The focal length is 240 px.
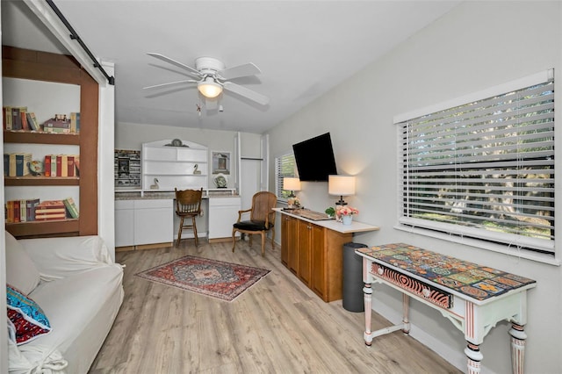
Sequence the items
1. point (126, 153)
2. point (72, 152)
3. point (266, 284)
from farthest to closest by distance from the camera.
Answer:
point (126, 153)
point (266, 284)
point (72, 152)

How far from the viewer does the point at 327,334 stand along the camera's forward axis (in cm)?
212

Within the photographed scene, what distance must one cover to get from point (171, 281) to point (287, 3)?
3.35 meters

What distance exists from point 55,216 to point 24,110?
3.41 feet

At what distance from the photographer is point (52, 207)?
2389mm

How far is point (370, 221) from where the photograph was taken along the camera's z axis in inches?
105

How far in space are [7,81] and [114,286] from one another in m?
2.13

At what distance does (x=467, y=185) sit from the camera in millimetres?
1764

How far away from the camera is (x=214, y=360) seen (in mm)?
1822

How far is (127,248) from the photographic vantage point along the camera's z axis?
458cm

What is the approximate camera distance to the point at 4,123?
7.22ft

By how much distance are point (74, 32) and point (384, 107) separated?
2.65 metres

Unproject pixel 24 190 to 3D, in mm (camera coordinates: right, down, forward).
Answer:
(-2438, 29, 2287)

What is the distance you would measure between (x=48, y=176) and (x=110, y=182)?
1.63 ft

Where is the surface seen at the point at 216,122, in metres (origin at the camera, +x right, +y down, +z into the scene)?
(-1.34, -1.34, 5.01)

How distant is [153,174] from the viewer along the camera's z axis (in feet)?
17.2

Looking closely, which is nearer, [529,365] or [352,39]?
[529,365]

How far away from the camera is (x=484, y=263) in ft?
5.33

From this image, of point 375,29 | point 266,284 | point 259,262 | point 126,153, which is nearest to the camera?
point 375,29

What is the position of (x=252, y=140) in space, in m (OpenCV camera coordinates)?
(-0.72, -1.16, 6.07)

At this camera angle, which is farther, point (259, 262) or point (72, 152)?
point (259, 262)

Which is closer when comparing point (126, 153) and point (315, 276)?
point (315, 276)

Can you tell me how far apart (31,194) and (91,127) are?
84 cm
